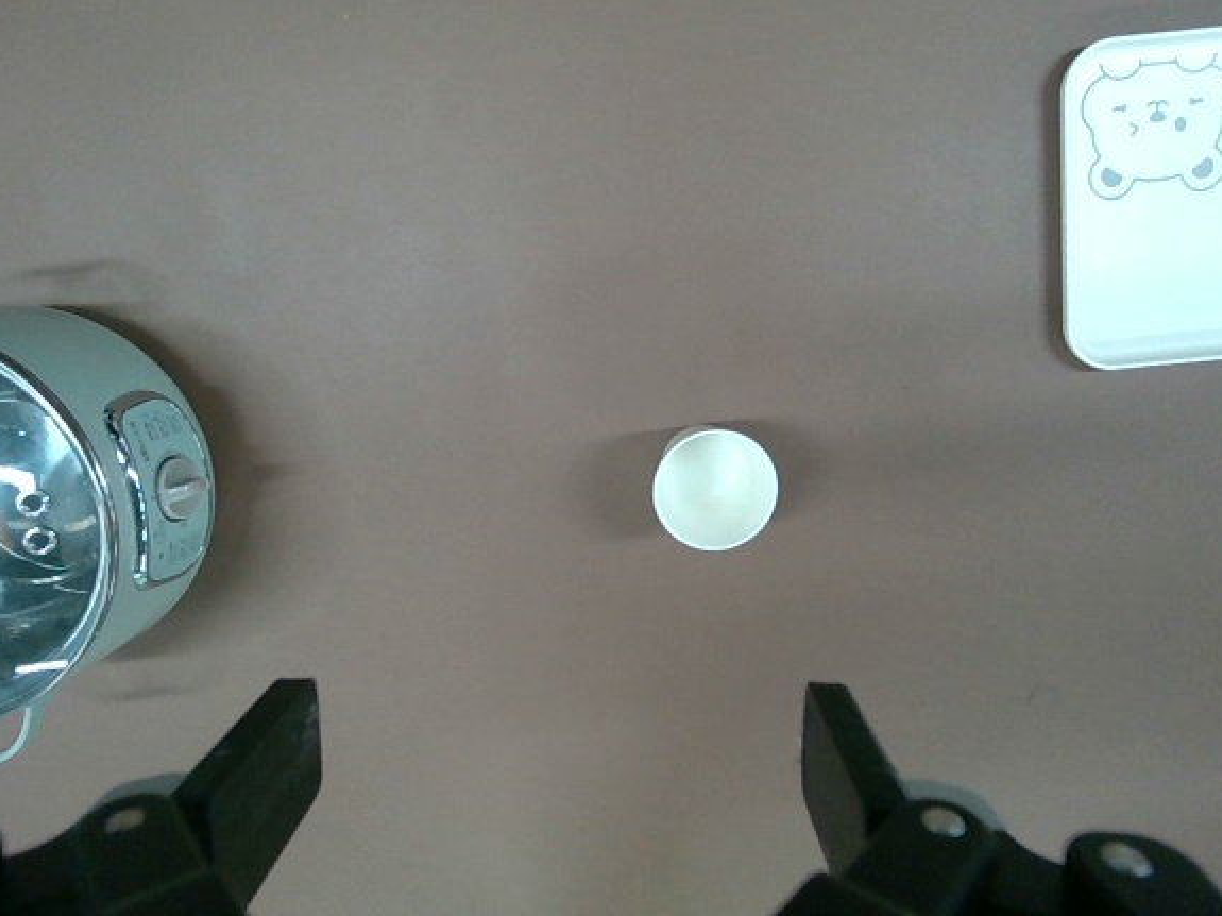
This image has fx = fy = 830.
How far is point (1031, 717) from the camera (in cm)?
62.0
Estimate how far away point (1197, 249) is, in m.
0.57
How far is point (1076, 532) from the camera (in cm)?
59.9
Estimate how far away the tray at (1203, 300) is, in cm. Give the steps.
True size ≈ 22.4 cm
Edges: (1173, 30), (1173, 364)
Apparent size = 364 − 30 = 334 px
Distance from the camera = focal length × true size ÷ apparent size = 830 × 22.4 ÷ 334 = 55.7 cm
